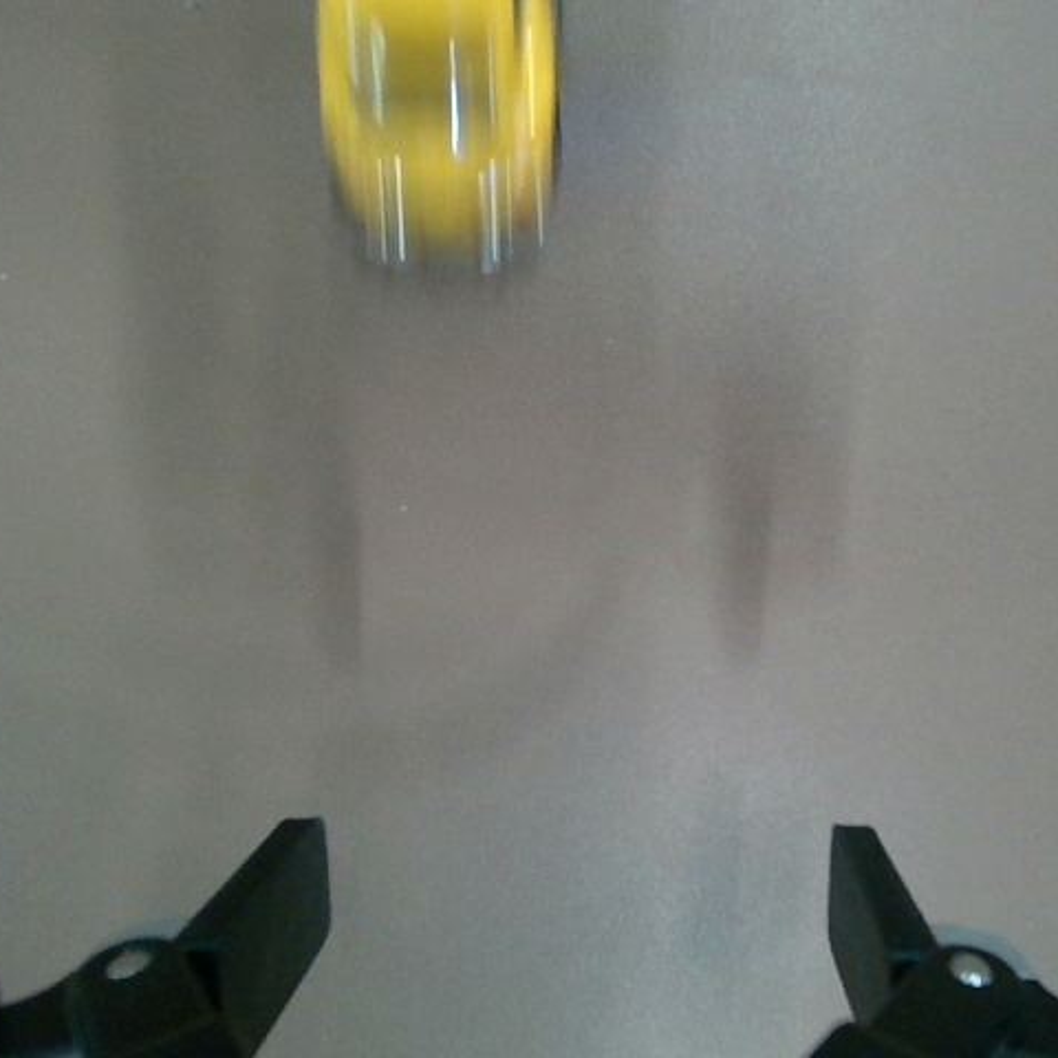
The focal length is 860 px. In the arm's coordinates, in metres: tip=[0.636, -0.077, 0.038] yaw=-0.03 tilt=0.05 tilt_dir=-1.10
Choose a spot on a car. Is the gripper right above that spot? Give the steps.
Car: pixel (437, 133)
Going straight down, the gripper lands at: (591, 758)
Offset right in the image: about -0.029 m
Offset up in the image: about 0.139 m
Image right, in the arm's axes = (cos(yaw), sin(yaw)) = (cos(-0.03), sin(-0.03)) = (1.000, -0.030)
Image up, in the arm's axes = (-sin(yaw), cos(yaw)) = (0.030, 1.000)
Move = offset right * image right + offset up * image up = -0.029 * (1.000, -0.030) + 0.139 * (0.030, 1.000) = (-0.025, 0.140) m
New position = tip + move = (0.636, -0.077) + (-0.025, 0.140) = (0.611, 0.063) m
Distance to move = sqrt((-0.025)^2 + 0.140^2) = 0.142 m
Lined up (within 0.02 m)? 0.142 >= 0.02, so no
